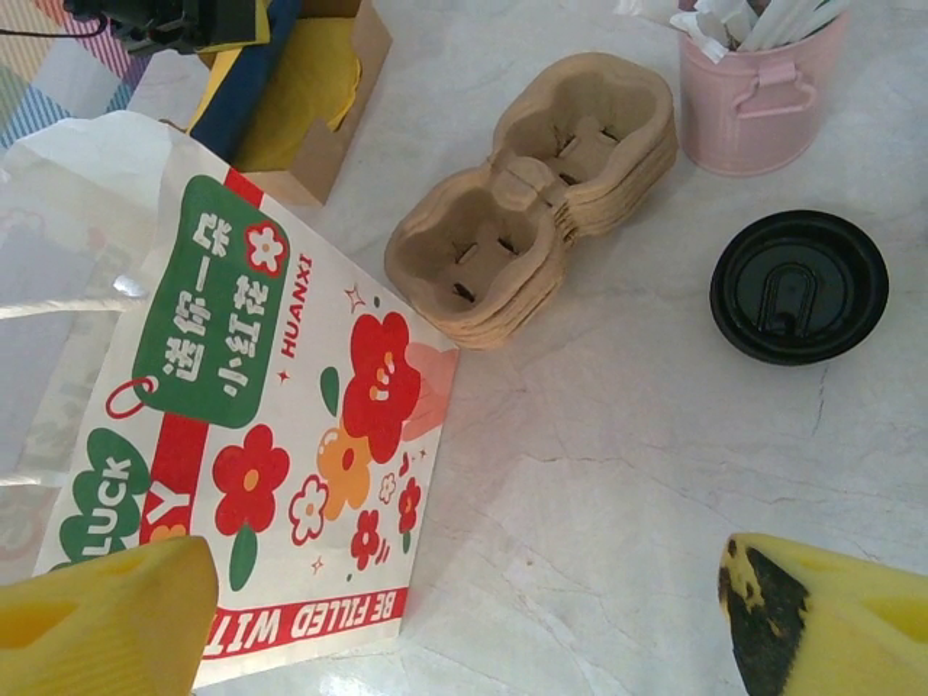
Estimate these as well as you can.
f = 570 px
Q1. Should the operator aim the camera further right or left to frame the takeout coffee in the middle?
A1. right

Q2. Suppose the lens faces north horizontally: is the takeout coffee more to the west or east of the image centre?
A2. east

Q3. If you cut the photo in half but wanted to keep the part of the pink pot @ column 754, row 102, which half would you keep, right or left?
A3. right

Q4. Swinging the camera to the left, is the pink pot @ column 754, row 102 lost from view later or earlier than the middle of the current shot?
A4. earlier

